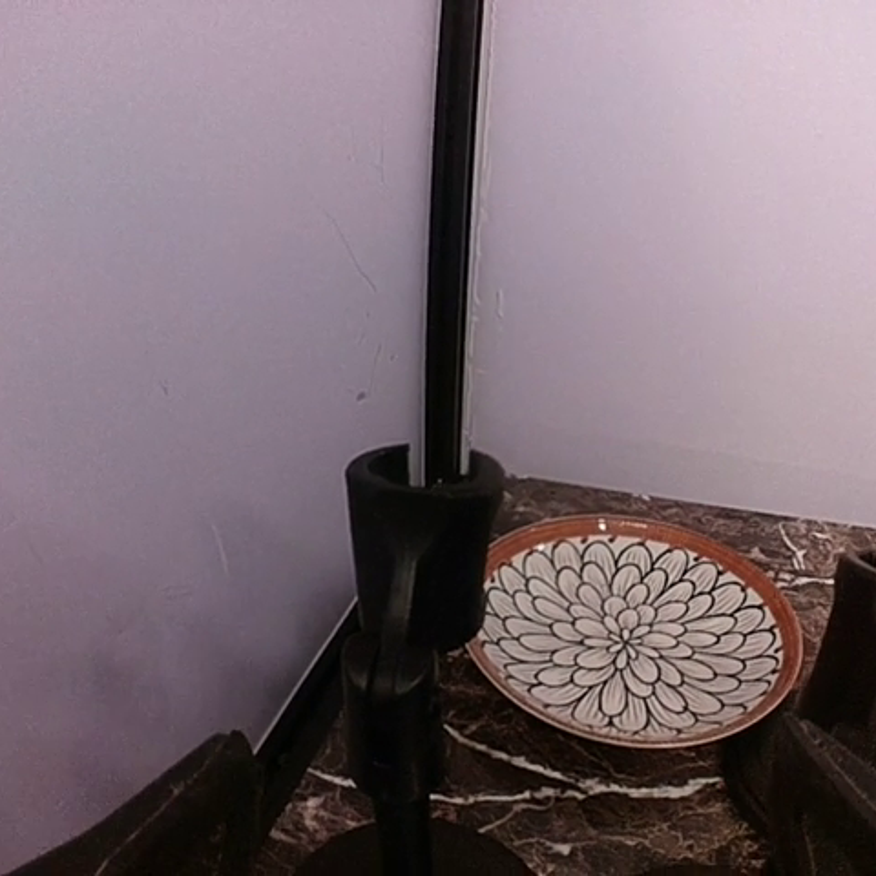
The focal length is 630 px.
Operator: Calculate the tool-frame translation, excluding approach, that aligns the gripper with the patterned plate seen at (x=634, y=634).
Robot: Move 7.9cm to the right and 17.0cm down.
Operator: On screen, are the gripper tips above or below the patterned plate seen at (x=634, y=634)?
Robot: In the picture, the gripper tips are below the patterned plate seen at (x=634, y=634).
